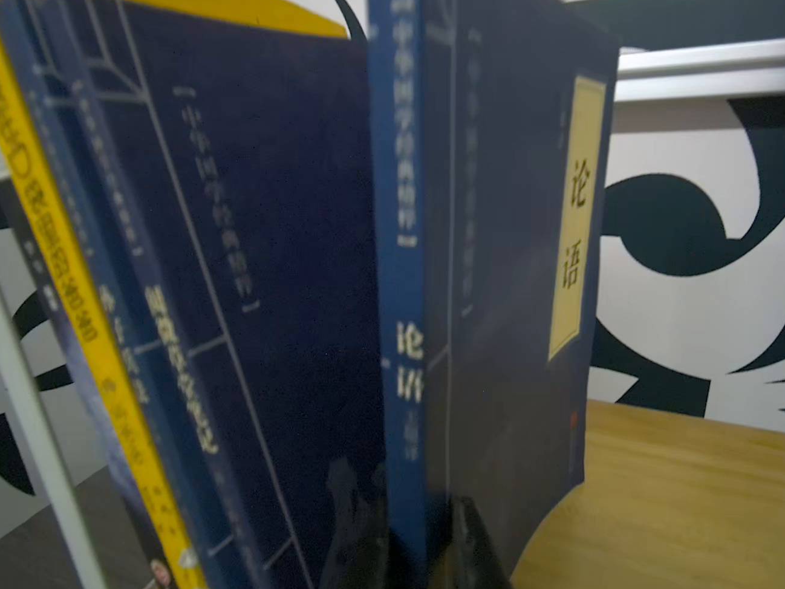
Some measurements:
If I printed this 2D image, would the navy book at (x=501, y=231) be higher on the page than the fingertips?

Yes.

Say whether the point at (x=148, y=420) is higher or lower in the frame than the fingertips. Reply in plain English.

The point at (x=148, y=420) is higher in the frame.

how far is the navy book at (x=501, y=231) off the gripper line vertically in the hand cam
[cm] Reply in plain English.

For the arm to point straight at the navy book at (x=501, y=231), its up/down shift in the gripper's own frame is 5.6 centimeters up.

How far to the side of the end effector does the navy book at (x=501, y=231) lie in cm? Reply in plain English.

The off-center distance of the navy book at (x=501, y=231) from the gripper centerline is 1.5 centimeters to the right.

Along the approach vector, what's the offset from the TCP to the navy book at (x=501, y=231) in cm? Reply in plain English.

In the pointing direction, the distance still to close between the jaws and the navy book at (x=501, y=231) is 2.8 centimeters.

